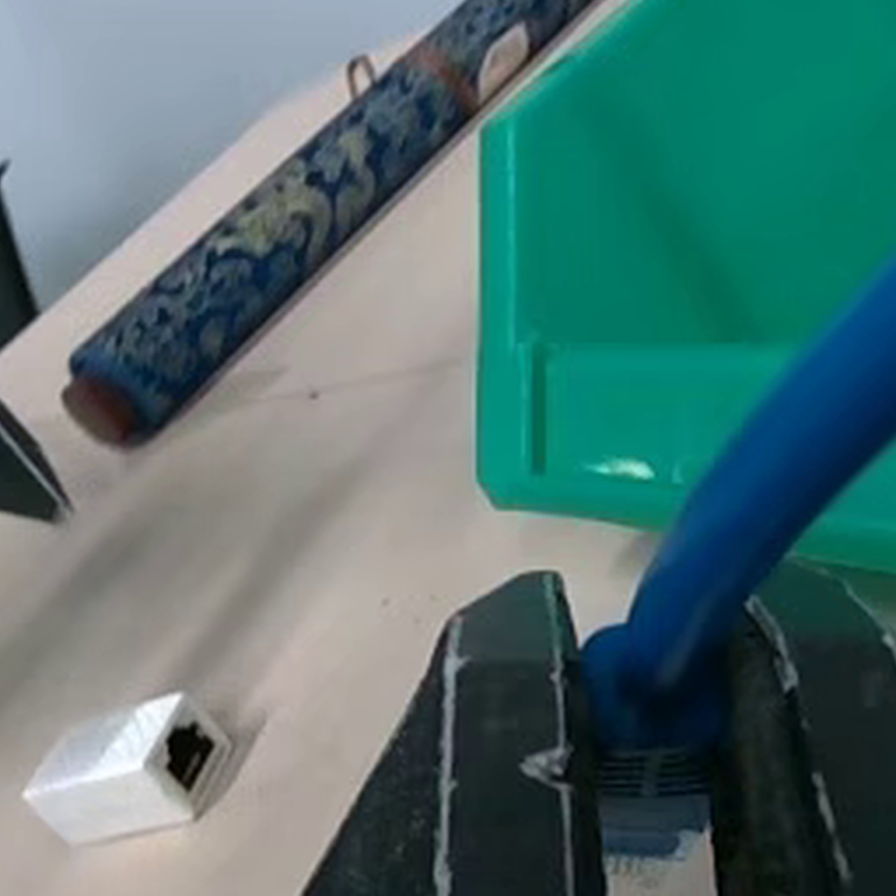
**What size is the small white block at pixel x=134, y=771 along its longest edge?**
3.8 cm

